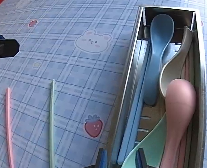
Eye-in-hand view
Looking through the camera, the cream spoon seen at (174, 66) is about 22 cm away.
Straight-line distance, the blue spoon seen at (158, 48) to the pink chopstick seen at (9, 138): 26 cm.
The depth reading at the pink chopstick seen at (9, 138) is 24 cm.
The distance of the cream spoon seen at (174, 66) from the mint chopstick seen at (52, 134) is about 19 cm.
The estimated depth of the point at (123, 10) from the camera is 33 cm.
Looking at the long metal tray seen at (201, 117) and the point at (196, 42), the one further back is the point at (196, 42).
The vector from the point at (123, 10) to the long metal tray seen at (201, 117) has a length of 26 cm.
